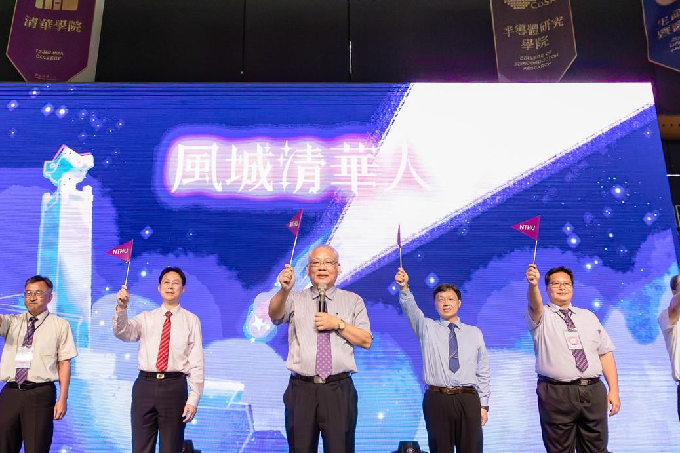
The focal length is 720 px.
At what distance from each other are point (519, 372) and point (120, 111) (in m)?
4.55

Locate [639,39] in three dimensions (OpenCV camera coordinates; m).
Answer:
(4.71, -2.97, 11.34)

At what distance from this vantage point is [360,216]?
6906mm

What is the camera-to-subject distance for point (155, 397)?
4.39 metres

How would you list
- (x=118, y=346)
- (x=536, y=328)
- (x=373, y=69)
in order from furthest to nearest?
(x=373, y=69), (x=118, y=346), (x=536, y=328)

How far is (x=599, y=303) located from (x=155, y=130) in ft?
14.9

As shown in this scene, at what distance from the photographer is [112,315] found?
21.6 feet

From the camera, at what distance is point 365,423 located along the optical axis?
647 cm

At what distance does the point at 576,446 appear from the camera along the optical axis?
14.6ft

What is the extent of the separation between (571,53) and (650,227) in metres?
1.98

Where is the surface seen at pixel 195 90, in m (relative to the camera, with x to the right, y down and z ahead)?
(-1.49, -1.40, 7.25)

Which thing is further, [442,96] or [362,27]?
[362,27]

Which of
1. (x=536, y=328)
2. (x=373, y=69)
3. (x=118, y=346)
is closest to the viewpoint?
(x=536, y=328)

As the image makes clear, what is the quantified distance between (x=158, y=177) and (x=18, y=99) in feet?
5.62

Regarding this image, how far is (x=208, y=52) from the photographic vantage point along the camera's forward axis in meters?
11.0

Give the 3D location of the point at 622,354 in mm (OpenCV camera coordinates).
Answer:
(2494, 1116, 6638)

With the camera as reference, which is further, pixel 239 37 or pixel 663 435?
pixel 239 37

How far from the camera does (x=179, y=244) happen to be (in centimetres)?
679

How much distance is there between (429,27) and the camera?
11.1m

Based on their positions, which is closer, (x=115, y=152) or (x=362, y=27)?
(x=115, y=152)

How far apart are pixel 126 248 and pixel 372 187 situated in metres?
2.79

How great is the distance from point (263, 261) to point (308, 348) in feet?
10.1

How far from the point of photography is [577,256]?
22.7ft
